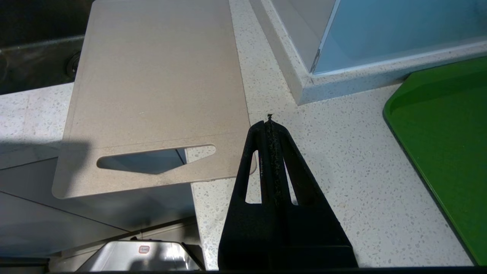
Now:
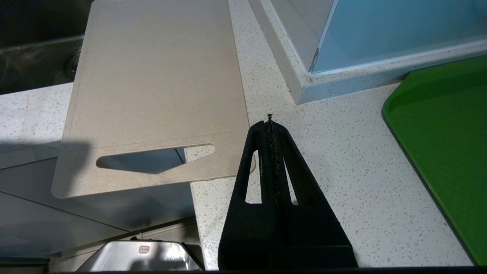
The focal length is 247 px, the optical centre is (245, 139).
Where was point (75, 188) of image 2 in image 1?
[75, 189]
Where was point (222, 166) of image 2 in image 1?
[223, 166]
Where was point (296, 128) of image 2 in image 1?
[297, 128]
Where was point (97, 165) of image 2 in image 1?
[98, 165]
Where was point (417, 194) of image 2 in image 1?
[418, 195]
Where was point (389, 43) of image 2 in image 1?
[391, 44]
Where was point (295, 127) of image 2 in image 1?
[295, 128]
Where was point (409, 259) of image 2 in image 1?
[411, 260]
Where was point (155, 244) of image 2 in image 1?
[155, 244]
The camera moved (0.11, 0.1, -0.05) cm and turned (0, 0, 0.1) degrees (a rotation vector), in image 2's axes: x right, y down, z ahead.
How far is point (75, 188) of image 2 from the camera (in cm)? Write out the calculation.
Match in image 1: (75, 189)
Lens distortion: small
Corrected for the turn = (75, 189) rotated by (0, 0, -0.1) degrees = (75, 189)
Disparity in y = 189 - 188 = 1 px, too small to triangulate
Estimated depth ≈ 29.6 cm
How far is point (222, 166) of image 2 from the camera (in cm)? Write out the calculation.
Match in image 1: (223, 166)
Lens distortion: small
Corrected for the turn = (223, 166) rotated by (0, 0, -0.1) degrees = (223, 166)
Disparity in x = 223 - 222 = 1 px, too small to triangulate
Estimated depth ≈ 31.1 cm
